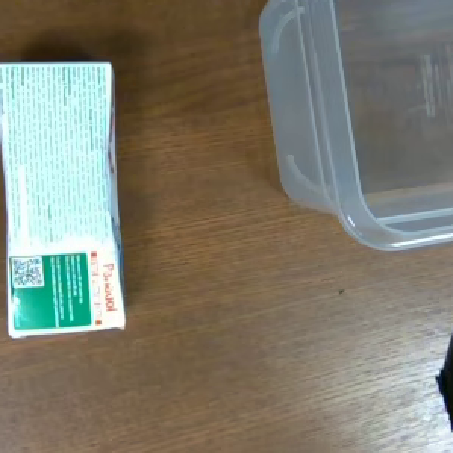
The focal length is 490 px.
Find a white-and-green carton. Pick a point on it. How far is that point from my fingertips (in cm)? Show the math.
Where the fingertips would meet: at (206, 355), depth ≈ 9.5 cm
White-and-green carton: at (55, 96), depth ≈ 21.4 cm
Ahead = object depth - fingertip depth = 21.4 - 9.5 = 11.9 cm
Right of the fingertips ≈ -6.7 cm
Down from the fingertips ≈ -7.1 cm
Distance = √(ahead² + right² + down²) = √(11.9² + (-6.7)² + (-7.1)²) = 15.4 cm
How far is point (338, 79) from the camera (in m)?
0.161
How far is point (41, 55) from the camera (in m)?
0.244
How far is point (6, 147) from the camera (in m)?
0.210
